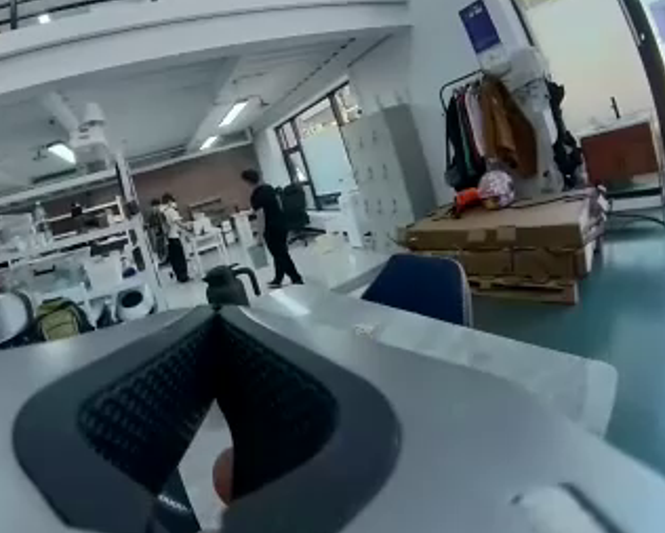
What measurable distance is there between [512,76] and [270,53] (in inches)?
98.62

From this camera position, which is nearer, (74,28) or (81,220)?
(74,28)

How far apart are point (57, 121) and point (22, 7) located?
62.75 inches

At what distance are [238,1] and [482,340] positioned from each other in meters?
2.70

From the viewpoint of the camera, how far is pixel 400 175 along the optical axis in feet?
12.12

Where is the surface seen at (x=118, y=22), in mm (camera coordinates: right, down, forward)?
(-1439, -1668, 1430)

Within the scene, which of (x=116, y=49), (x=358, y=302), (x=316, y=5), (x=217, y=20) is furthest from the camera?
(x=316, y=5)

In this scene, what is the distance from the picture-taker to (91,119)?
1.71m

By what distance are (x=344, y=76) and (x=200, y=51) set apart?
288.5 centimetres

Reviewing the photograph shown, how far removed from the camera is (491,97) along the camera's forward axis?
2455mm

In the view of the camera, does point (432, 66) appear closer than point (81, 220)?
No

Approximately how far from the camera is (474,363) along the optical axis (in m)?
0.71

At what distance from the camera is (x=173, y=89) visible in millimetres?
2998

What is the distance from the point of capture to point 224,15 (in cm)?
189.8

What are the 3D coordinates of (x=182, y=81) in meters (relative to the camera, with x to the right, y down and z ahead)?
(-1.629, -2.042, 2.874)

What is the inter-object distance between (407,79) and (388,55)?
1.286ft

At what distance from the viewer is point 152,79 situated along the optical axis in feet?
8.22

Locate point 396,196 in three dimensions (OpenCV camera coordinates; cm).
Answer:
(78.6, -79.3, 391.5)

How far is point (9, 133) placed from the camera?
2224mm

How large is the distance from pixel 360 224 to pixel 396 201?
0.96 meters

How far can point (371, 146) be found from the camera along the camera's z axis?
384.9cm

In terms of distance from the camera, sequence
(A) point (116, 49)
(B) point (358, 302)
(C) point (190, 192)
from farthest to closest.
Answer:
1. (C) point (190, 192)
2. (A) point (116, 49)
3. (B) point (358, 302)

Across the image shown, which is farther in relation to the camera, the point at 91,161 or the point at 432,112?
the point at 432,112
